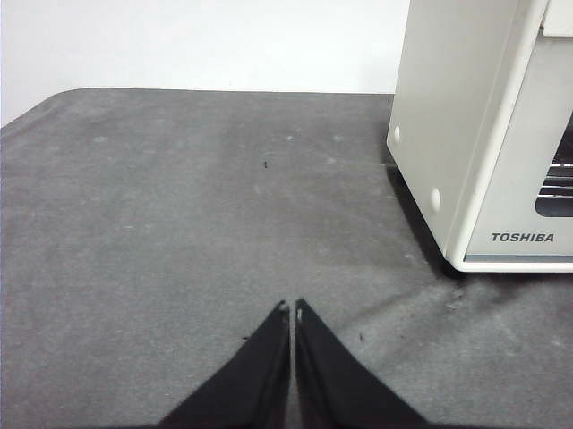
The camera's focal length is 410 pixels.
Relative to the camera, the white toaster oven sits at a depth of 23.0 cm.
